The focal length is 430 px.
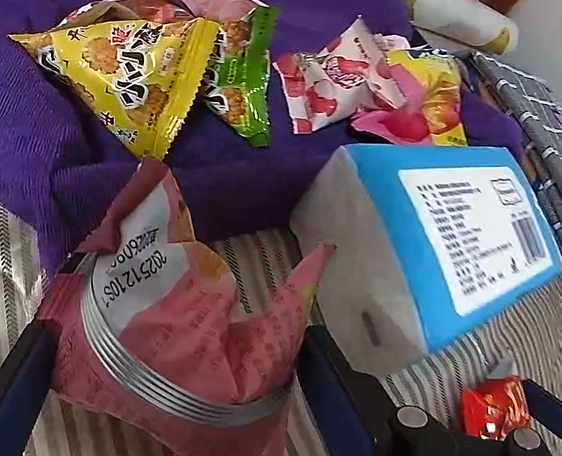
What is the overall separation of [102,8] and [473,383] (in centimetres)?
27.1

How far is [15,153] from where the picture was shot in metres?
0.120

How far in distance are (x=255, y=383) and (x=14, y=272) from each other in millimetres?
110

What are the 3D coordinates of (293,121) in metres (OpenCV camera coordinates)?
(0.009, -0.061, 0.244)

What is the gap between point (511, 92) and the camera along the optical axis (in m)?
0.391

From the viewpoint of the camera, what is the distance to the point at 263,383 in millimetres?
88

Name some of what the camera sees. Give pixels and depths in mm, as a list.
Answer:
- yellow triangular packet (128, 79): 157 mm
- pink snack packet (183, 330): 85 mm
- purple towel (58, 127): 135 mm

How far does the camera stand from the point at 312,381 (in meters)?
0.105

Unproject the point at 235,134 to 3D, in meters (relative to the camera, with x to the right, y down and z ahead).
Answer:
(-0.022, -0.047, 0.215)

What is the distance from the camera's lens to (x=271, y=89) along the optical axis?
0.252 meters

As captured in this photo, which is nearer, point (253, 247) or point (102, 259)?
point (102, 259)

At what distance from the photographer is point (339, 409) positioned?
89 millimetres

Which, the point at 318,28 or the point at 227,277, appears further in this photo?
the point at 318,28

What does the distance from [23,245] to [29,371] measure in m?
0.086

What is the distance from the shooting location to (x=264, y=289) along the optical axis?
188 mm

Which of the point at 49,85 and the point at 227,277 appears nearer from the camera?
the point at 227,277

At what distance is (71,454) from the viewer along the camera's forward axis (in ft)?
0.390

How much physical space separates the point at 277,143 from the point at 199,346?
0.526ft
